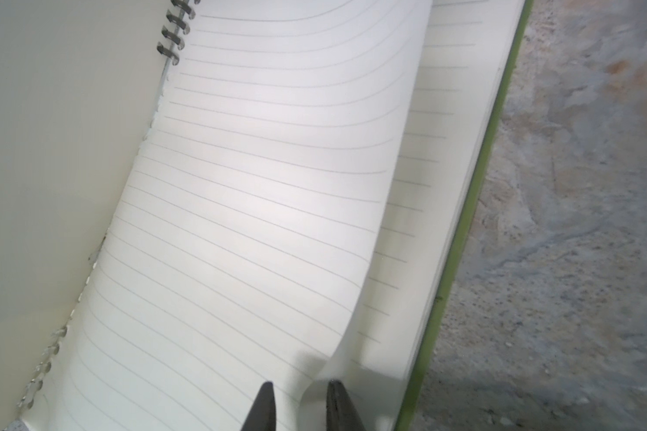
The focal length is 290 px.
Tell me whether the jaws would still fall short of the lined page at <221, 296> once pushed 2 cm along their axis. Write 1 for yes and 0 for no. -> 1
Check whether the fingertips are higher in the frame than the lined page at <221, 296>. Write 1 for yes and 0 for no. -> 0
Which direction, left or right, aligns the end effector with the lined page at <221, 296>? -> left
